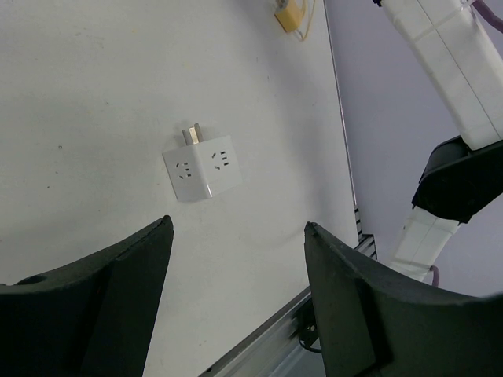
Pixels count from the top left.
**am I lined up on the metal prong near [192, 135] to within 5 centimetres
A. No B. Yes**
A

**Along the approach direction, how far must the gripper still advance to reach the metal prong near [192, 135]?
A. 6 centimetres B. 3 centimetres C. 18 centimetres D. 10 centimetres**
C

